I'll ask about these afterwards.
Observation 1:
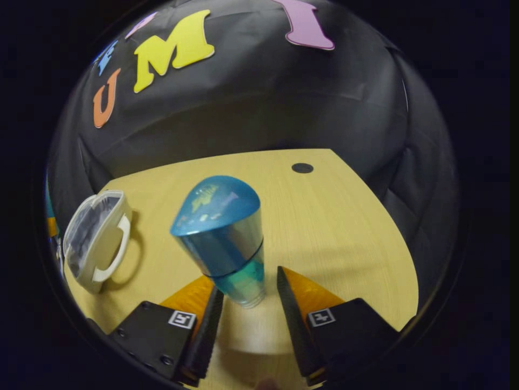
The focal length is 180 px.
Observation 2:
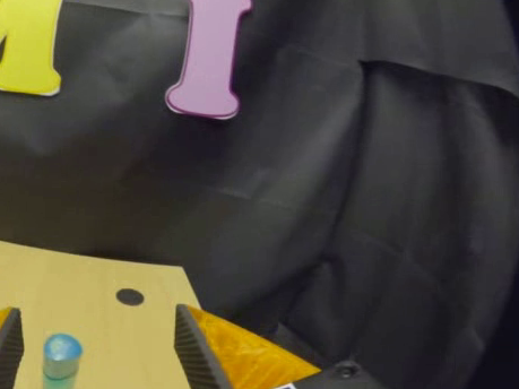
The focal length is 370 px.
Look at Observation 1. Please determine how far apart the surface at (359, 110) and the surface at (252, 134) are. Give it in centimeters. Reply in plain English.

The distance separating the surface at (359, 110) and the surface at (252, 134) is roughly 40.6 centimeters.

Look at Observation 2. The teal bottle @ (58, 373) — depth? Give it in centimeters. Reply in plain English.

The camera sees the teal bottle @ (58, 373) at a depth of 26.7 centimeters.

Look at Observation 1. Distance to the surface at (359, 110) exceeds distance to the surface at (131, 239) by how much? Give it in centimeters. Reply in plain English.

Taking the surface at (131, 239) as the reference, the surface at (359, 110) is farther away by 21.0 centimeters.

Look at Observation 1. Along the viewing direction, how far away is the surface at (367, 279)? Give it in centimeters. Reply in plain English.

The range from the camera to the surface at (367, 279) is 17.8 centimeters.

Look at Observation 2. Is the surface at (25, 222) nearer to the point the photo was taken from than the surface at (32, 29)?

no

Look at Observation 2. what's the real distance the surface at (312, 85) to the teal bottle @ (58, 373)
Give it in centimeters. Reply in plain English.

As the crow flies, the surface at (312, 85) to the teal bottle @ (58, 373) is 84.6 centimeters.

